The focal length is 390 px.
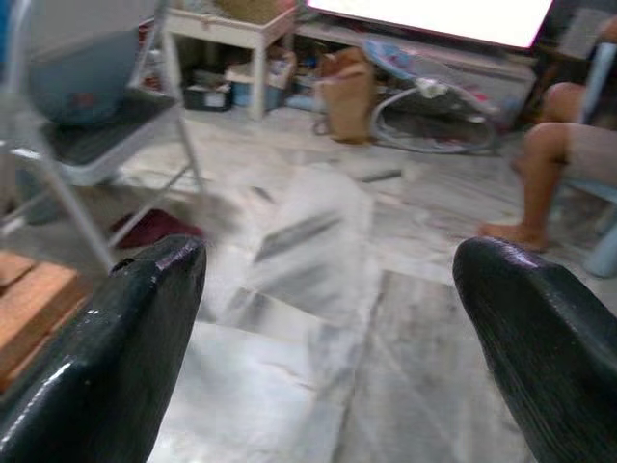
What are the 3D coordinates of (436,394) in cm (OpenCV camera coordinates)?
(28.9, 37.7, 88.0)

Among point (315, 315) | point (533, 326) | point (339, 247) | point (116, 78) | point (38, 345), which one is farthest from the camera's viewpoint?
point (339, 247)

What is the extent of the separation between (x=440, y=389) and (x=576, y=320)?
0.936m

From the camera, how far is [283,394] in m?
0.846

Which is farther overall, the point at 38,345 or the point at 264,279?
the point at 264,279

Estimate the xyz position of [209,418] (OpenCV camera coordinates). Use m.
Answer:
(-0.201, 0.389, 0.793)

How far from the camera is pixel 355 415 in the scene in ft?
2.722

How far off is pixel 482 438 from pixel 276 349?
482 mm

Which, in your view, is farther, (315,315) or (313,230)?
(313,230)

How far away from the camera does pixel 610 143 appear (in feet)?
3.423

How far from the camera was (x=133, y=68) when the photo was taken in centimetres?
89.8

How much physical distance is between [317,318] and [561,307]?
95.6cm

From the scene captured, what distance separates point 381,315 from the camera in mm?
1020

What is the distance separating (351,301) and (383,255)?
216mm

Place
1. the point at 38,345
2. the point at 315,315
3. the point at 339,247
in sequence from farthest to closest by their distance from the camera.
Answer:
the point at 339,247 > the point at 315,315 > the point at 38,345

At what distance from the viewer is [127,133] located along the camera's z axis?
33.22 inches

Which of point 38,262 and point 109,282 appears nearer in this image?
point 109,282

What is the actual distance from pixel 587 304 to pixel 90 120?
956mm

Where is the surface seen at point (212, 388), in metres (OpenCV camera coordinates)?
(-0.206, 0.347, 0.840)

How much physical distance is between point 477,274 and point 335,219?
3.947ft

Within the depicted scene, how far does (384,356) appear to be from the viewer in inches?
36.76

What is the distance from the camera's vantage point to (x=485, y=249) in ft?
0.295

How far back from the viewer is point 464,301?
0.333 feet
